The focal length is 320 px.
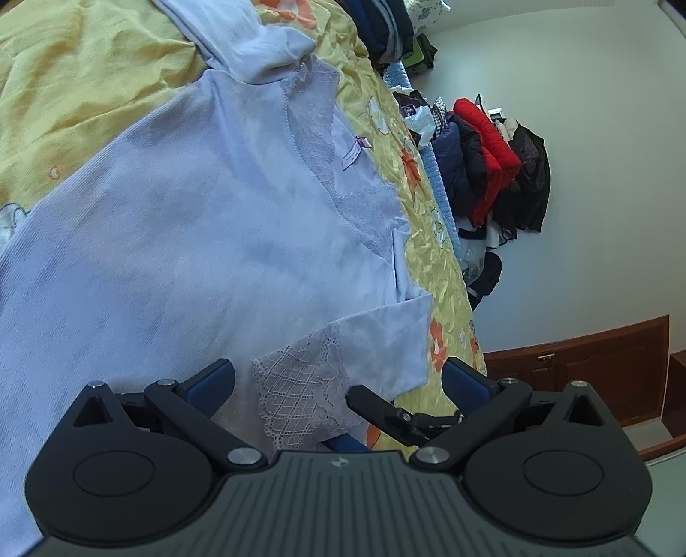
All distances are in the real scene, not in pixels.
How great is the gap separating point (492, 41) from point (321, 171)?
2.714 m

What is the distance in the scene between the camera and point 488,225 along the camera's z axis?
5.597ft

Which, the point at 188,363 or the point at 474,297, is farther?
the point at 474,297

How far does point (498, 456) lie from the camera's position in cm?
5.5

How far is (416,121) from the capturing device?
721 mm

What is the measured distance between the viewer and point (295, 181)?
239 mm

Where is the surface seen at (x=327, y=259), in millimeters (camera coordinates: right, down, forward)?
(-10, -21, 261)

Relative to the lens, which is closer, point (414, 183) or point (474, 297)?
point (414, 183)

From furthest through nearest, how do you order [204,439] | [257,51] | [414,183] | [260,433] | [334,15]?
[414,183] → [334,15] → [257,51] → [260,433] → [204,439]

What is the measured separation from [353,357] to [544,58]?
2776 millimetres

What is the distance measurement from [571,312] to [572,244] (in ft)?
1.619

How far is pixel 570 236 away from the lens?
1.804 metres

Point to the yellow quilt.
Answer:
[64, 86]

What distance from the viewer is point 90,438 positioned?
2.03 inches

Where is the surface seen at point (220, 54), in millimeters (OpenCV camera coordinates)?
(-79, -153, 161)

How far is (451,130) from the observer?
141.8 cm

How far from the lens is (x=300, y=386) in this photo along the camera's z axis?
19.9cm

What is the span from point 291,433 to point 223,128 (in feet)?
0.638
